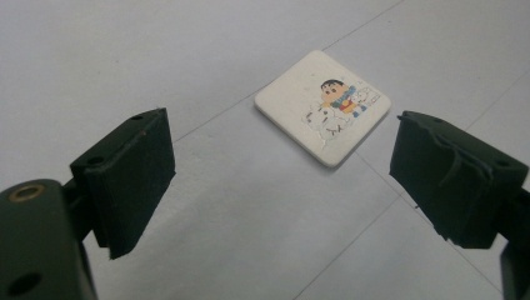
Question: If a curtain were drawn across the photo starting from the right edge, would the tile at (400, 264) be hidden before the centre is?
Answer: yes

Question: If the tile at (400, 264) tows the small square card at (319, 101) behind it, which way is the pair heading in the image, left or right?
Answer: right

